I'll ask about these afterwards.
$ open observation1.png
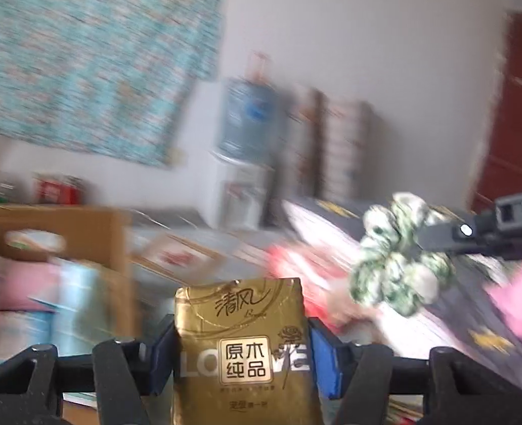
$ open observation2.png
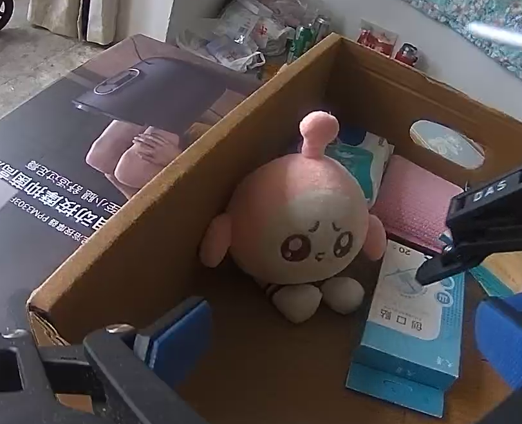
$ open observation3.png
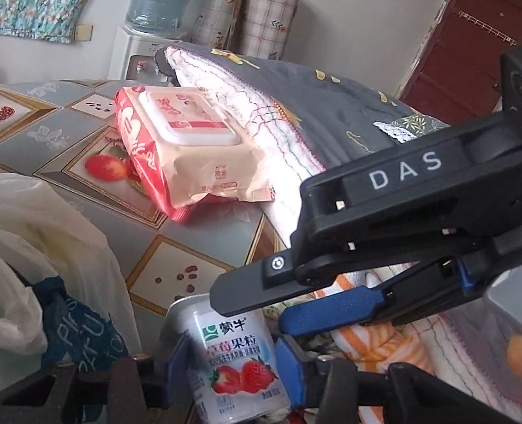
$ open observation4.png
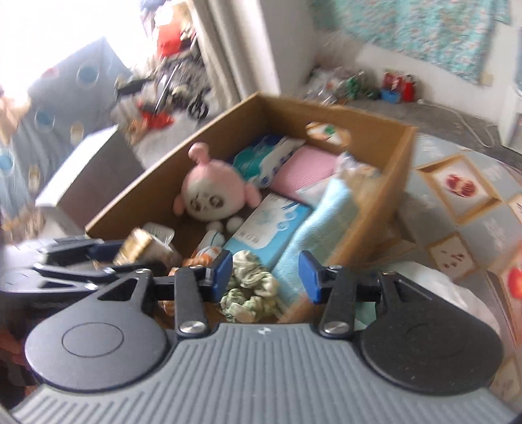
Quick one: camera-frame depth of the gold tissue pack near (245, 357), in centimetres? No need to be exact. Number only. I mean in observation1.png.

12

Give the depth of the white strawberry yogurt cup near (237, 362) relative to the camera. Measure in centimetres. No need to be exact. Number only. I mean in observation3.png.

15

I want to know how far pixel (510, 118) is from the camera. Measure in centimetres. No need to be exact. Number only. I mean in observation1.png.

234

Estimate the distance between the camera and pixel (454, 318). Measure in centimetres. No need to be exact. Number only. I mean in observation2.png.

32

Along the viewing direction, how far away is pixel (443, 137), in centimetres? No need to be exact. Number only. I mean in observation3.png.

8

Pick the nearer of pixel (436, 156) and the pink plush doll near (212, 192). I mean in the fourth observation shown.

pink plush doll near (212, 192)

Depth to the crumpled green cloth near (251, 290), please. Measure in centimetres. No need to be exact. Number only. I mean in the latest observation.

25

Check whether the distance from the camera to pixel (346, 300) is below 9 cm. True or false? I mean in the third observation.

false

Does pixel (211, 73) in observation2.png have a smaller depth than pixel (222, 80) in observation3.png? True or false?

false

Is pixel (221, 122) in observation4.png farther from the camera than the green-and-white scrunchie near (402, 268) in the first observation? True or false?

true

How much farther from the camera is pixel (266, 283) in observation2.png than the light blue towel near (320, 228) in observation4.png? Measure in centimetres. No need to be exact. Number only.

7

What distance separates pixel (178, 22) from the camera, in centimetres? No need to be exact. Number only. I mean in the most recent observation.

166

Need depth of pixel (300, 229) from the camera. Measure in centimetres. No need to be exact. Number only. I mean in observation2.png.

29

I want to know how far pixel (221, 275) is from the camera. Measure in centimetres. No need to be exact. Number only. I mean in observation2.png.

33

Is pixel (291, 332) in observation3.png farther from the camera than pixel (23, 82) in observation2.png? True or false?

false

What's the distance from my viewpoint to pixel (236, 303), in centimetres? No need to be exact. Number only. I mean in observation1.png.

13

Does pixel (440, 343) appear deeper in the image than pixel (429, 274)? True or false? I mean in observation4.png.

false

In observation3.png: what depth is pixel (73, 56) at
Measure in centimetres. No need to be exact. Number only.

141

